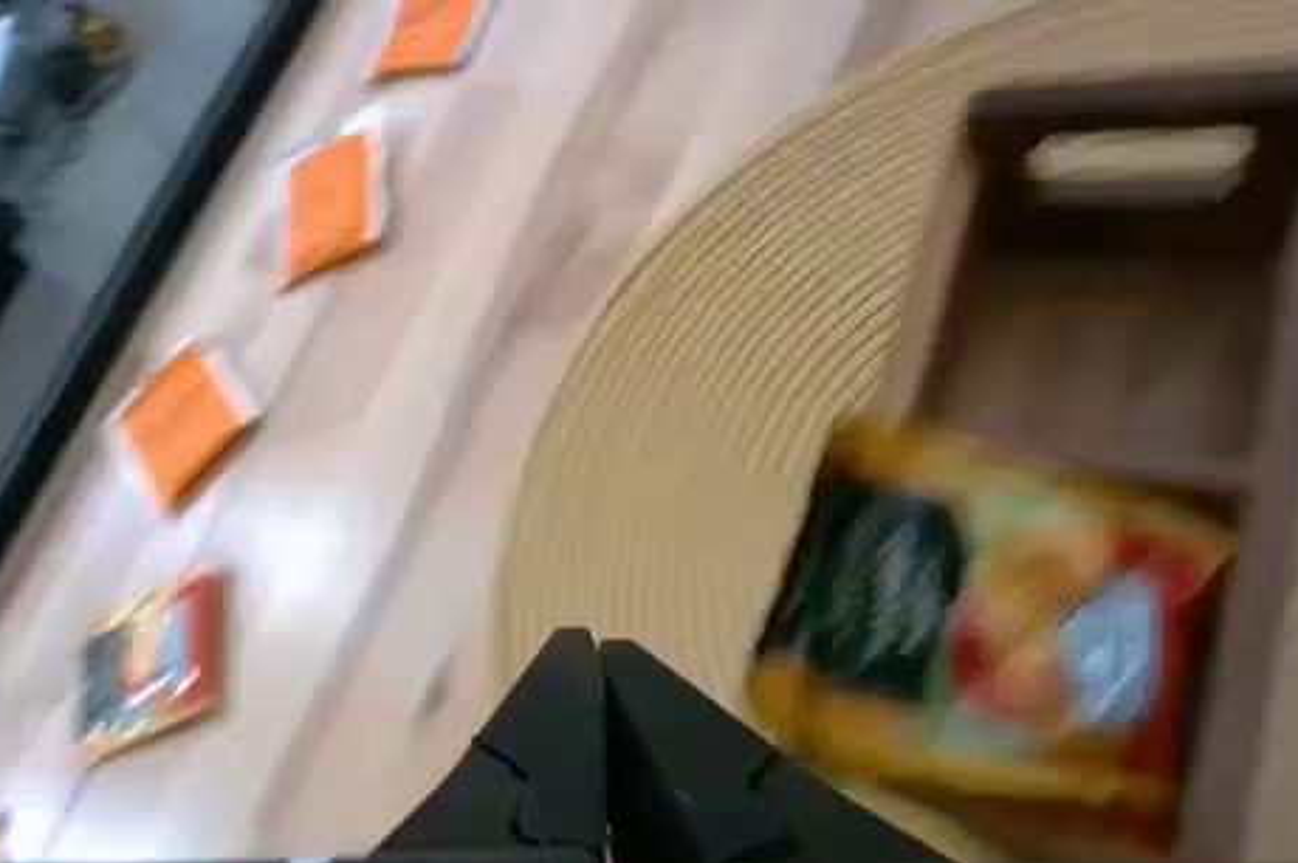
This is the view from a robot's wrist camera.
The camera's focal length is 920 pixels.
### From this photo, how wide is the green-and-yellow packet, in millimetres?
roughly 77 mm

### Range to the green-and-yellow packet, in millimetres?
roughly 176 mm

